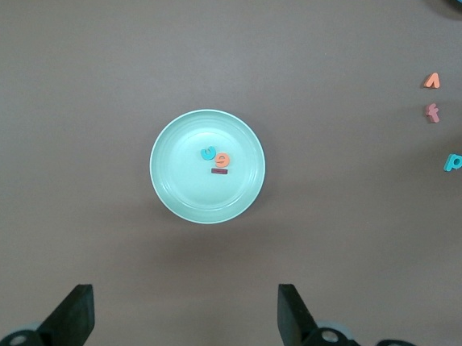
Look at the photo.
Q: How long is a straight line from the fingertips to the green plate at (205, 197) in inches? Reply in plain English.
A: The gap between the jaw tips and the green plate is about 16 in.
